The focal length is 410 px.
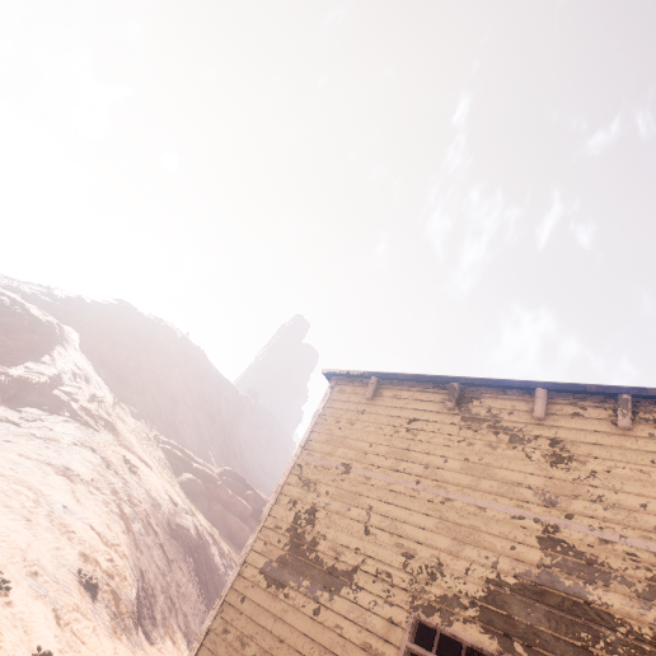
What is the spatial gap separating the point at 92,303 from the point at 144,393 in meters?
13.9

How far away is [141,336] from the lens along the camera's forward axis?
45.5 metres

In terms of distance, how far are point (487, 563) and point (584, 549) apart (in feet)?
3.89

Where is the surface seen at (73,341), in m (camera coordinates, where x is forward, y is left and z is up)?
(33.81, 21.79, -1.14)

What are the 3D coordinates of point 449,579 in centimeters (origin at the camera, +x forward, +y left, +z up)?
(586, -164, -342)

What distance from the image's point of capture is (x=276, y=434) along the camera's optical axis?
79797 mm

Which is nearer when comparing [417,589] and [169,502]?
[417,589]

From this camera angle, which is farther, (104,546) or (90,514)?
(90,514)

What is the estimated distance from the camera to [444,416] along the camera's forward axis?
25.3ft

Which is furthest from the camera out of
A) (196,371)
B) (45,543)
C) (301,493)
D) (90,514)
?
(196,371)

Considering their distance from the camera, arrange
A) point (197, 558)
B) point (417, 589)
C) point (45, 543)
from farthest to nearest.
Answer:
point (197, 558) > point (45, 543) > point (417, 589)

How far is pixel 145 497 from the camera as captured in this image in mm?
19289

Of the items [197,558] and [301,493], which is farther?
[197,558]

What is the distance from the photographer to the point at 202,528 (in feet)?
76.4

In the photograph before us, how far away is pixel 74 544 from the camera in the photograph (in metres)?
11.8

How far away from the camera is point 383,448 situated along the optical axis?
7.87 metres

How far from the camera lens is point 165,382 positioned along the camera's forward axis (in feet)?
145

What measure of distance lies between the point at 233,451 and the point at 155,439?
93.3 feet

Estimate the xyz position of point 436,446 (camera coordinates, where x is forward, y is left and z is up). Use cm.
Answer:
(737, -188, -207)

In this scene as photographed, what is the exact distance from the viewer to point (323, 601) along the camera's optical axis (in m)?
6.43

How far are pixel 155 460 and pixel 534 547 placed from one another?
26.9m

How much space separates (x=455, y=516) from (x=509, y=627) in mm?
1420

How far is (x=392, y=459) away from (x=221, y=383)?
203ft
